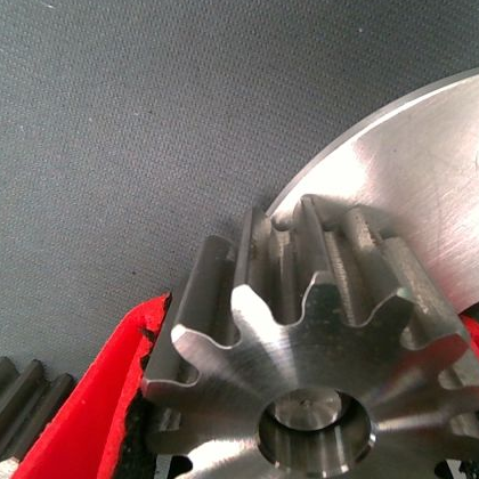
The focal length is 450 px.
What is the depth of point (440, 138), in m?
0.083
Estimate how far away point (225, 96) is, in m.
0.085
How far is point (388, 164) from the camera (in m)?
0.085
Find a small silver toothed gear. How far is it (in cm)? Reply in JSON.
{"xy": [311, 356], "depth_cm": 6.2}
